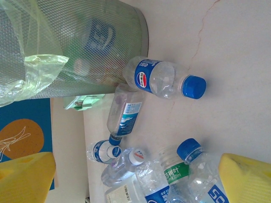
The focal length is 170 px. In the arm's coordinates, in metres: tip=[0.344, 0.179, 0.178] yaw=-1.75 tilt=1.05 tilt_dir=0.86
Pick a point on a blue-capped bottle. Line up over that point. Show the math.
Blue-capped bottle: pixel (161, 78)
Spot straight below the gripper: (259, 131)
Error right in the picture ≈ -0.102 m
Error up in the picture ≈ 0.066 m
Picture right, in the arm's axes = (cos(yaw), sin(yaw)) = (cos(-1.75), sin(-1.75)) = (-0.178, -0.984)
Picture up, in the arm's axes = (-sin(yaw), cos(yaw)) = (0.984, -0.178)
Move = error right × picture right + error up × picture up = -0.102 × (-0.178, -0.984) + 0.066 × (0.984, -0.178) = (0.083, 0.089) m
New position = tip + move = (0.344, 0.179) + (0.083, 0.089) = (0.427, 0.268) m
Length of the move = √(0.083² + 0.089²) = 0.122 m
Lined up already (within 0.02 m)? 0.122 ≥ 0.02, so no
